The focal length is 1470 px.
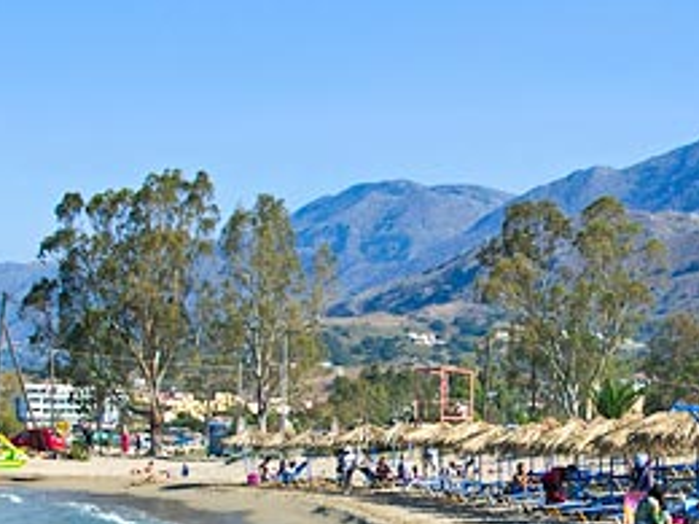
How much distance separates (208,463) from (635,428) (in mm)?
42907

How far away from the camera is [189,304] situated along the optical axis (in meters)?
74.8

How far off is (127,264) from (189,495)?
24.1m

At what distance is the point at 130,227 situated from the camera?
7389cm

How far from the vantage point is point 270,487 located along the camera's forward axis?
52974 millimetres

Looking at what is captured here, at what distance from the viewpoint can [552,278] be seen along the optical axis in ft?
191

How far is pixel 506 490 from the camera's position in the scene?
116 feet

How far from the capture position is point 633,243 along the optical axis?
5821cm

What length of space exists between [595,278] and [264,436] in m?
16.8

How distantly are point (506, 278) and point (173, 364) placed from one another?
77.5ft

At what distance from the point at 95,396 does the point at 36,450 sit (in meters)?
4.37

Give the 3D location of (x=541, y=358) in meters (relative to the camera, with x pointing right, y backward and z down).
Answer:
(7.66, -58.39, 3.86)

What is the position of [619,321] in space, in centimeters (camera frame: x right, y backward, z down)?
(1063, -5726, 230)

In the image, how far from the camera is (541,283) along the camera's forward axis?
5798 centimetres

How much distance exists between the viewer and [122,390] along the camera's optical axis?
7865 cm

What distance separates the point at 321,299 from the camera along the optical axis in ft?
248

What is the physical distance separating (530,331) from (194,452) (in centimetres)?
2757

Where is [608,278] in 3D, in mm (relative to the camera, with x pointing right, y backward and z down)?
(10143, -57017, 595)
